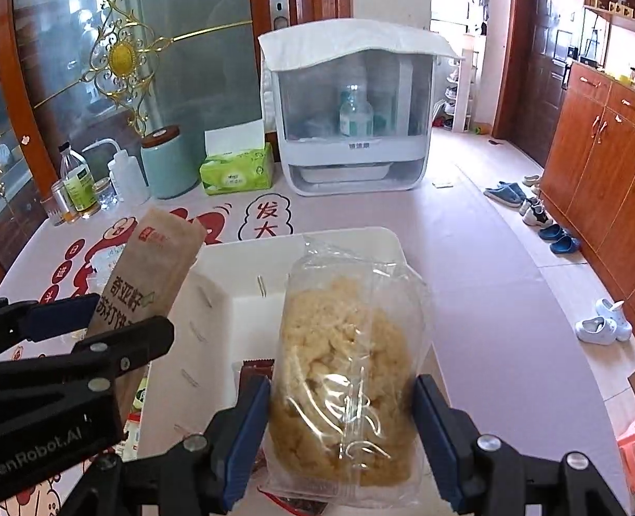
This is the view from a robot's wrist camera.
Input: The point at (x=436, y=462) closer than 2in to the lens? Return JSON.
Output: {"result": false}
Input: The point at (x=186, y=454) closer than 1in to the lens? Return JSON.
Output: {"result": false}
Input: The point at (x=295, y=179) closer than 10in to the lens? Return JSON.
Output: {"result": false}
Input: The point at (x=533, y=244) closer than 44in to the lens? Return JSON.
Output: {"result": false}
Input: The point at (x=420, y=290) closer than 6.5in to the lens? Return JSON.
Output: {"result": true}
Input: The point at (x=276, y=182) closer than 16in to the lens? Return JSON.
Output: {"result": false}
